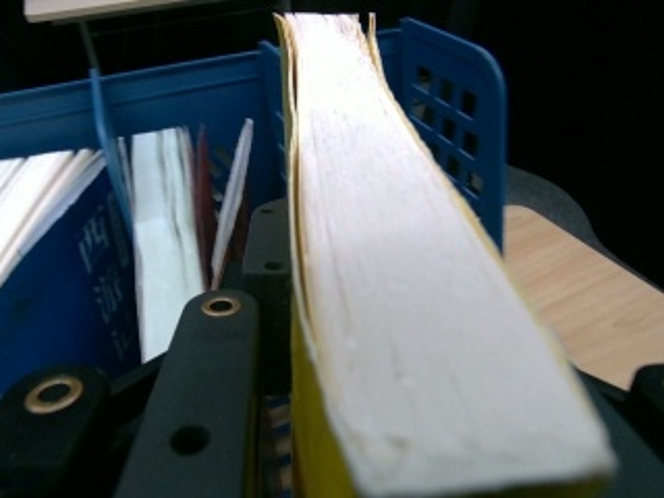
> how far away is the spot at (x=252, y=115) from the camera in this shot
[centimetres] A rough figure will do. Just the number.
24
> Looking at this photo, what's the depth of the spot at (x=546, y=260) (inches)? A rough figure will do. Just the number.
20
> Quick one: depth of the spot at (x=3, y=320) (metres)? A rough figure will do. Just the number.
0.13
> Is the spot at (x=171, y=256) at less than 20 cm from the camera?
Yes
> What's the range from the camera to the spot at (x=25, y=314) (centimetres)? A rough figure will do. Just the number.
15
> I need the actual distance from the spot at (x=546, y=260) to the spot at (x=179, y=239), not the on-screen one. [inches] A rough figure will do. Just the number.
18
